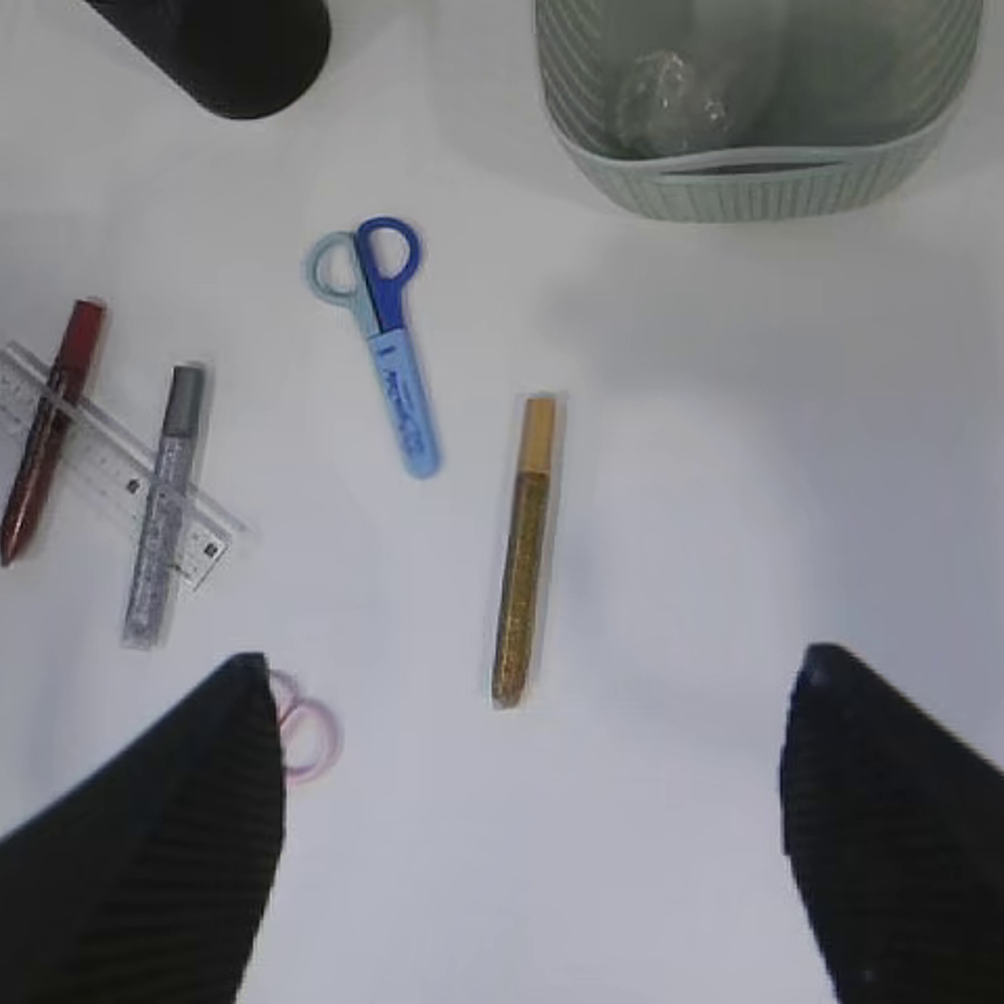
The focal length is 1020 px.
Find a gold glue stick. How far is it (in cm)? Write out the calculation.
Pixel: (515, 643)
Endpoints: (508, 708), (541, 396)
Apparent span = sqrt((541 - 508)^2 + (708 - 396)^2) = 314 px
Physical span ≈ 13.2 cm
Distance from the camera = focal length * physical span / apparent span = 1020 * 13.2 / 314 = 42.9 cm
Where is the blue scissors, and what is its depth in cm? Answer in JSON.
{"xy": [375, 304], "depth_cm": 47.1}
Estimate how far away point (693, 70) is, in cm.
42.3
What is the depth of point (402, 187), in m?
0.479
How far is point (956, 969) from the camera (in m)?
0.077
